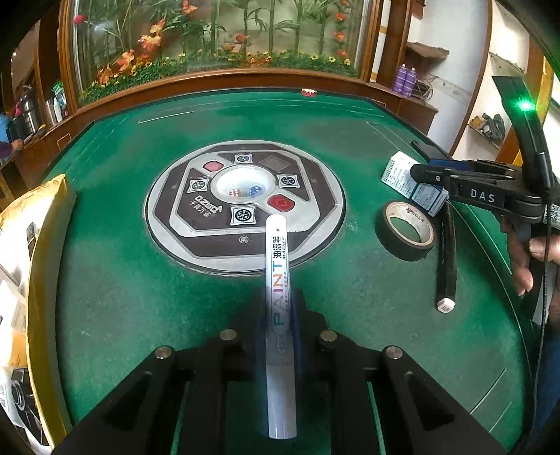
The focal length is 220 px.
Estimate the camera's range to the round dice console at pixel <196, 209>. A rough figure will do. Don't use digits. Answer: Seventeen centimetres.
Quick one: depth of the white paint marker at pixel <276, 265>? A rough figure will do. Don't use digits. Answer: Thirteen centimetres.
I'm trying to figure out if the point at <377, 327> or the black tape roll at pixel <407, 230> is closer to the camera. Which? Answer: The point at <377, 327>.
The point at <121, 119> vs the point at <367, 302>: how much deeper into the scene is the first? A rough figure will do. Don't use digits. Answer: Twenty-two centimetres.
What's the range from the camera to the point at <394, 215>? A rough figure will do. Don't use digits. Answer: Eighteen centimetres.
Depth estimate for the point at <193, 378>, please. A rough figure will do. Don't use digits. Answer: Six centimetres.
